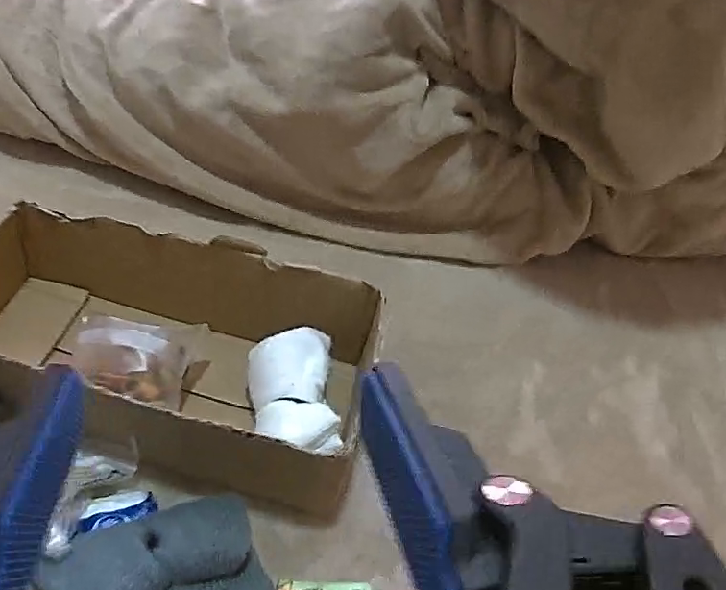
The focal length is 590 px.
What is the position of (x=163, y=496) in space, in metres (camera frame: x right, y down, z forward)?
(-0.103, 0.113, 0.299)

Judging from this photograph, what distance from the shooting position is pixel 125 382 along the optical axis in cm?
29.8

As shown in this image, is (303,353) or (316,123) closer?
(303,353)

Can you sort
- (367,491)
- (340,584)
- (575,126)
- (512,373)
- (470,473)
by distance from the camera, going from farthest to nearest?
(575,126)
(512,373)
(367,491)
(340,584)
(470,473)

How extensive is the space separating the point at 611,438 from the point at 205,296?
0.975ft

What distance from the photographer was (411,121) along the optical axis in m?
0.447

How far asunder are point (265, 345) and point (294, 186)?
0.589 ft

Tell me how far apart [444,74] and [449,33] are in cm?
3.5

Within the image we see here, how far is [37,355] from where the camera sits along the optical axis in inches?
13.31

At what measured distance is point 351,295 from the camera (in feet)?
1.184

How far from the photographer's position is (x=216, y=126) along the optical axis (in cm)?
45.3

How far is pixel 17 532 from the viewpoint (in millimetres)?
69

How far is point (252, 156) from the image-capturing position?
463 mm

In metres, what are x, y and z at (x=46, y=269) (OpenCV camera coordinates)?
(-0.223, -0.014, 0.377)

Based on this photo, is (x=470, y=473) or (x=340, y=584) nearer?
(x=470, y=473)

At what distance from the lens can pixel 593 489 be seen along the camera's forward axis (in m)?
0.351

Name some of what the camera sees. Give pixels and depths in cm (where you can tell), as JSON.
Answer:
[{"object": "blue-and-white packet", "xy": [109, 508], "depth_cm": 27.0}, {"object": "rolled white sock", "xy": [297, 378], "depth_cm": 32.9}, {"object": "bunched tan duvet", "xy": [374, 51], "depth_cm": 42.3}, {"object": "clear snack bag", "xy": [129, 348]}]

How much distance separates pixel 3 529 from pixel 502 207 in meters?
0.480
